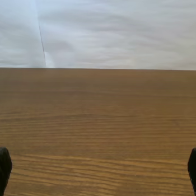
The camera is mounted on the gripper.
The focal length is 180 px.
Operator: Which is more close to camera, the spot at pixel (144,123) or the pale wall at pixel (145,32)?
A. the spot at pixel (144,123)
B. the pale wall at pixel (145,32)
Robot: A
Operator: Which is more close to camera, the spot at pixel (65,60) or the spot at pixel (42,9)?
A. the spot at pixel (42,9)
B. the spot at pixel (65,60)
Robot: A
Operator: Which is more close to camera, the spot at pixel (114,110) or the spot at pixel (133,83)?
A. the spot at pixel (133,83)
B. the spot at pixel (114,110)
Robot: B
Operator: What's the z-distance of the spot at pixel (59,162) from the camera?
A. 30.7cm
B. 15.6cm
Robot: A
